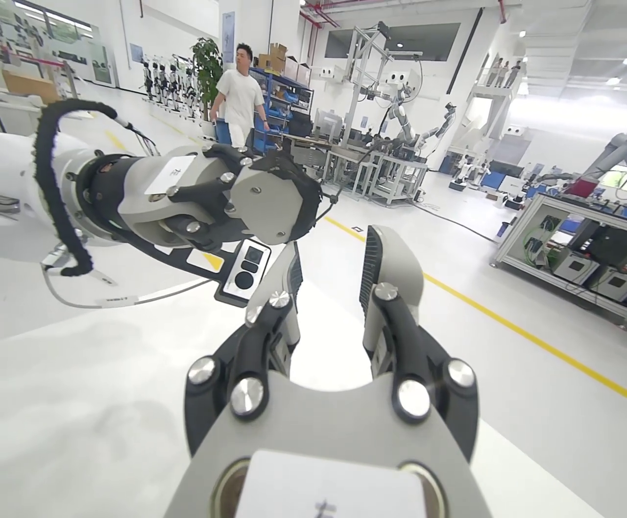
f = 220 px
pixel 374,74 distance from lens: 407.2 centimeters
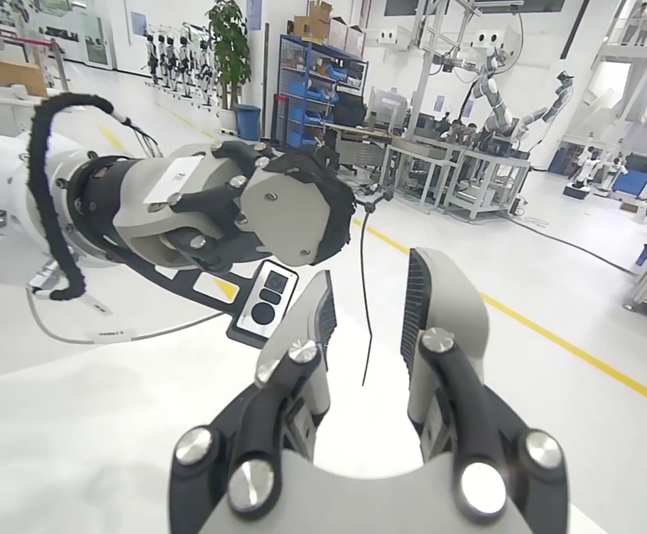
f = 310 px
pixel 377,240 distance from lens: 266.0 centimeters
